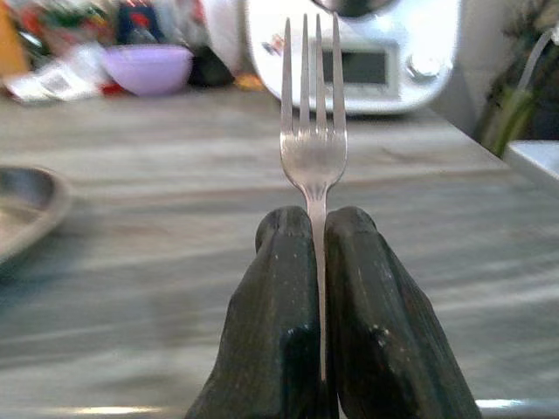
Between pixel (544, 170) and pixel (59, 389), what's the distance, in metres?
Approx. 0.469 m
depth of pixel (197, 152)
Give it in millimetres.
Approx. 391 mm
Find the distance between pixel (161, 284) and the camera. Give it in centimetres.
Approx. 21.5 cm
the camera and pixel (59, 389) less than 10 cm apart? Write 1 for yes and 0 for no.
0
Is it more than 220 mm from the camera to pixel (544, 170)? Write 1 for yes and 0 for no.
1
